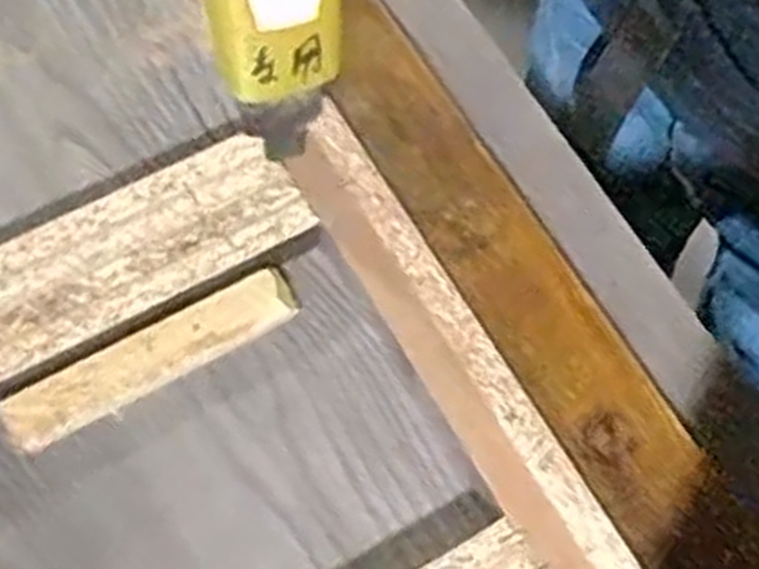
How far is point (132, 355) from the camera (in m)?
0.377
